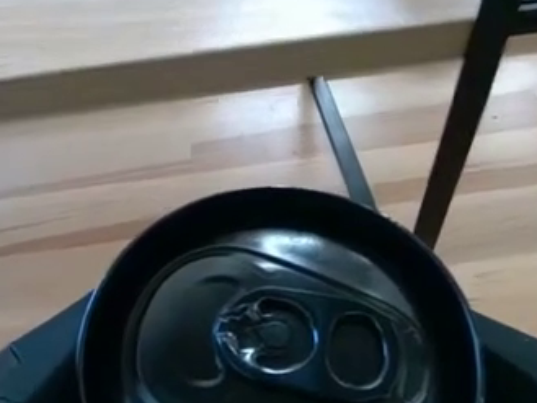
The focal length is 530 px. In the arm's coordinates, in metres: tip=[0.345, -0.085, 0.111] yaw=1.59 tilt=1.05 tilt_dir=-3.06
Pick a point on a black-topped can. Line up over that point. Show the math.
Black-topped can: at (278, 336)
Spot straight below the gripper: (280, 307)
Gap right in the image ≈ -0.001 m
Gap up in the image ≈ -0.018 m
Image right, in the arm's axes = (cos(yaw), sin(yaw)) = (cos(1.59), sin(1.59)) = (-0.019, 1.000)
Image up, in the arm's axes = (-sin(yaw), cos(yaw)) = (-1.000, -0.019)
Move = gap right * image right + gap up * image up = -0.001 * (-0.019, 1.000) + (-0.018) * (-1.000, -0.019) = (0.018, -0.001) m
Target = tip + move = (0.345, -0.085) + (0.018, -0.001) = (0.363, -0.086) m
Length of the move = sqrt(0.018^2 + (-0.001)^2) = 0.018 m
Already lined up (within 0.02 m)? 0.018 < 0.02, so yes
